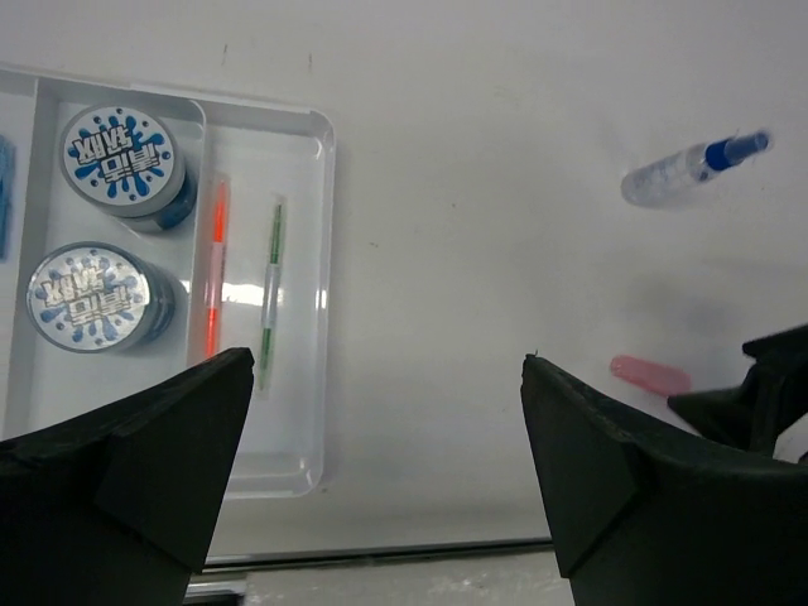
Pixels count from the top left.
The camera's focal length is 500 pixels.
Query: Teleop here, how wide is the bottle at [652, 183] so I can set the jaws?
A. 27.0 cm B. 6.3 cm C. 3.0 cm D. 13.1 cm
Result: C
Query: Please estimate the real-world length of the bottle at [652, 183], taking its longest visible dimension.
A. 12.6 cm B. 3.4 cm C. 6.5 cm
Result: A
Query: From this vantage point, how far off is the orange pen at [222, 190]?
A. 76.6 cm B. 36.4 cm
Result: B
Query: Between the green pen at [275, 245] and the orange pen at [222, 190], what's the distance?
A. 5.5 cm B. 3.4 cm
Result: A
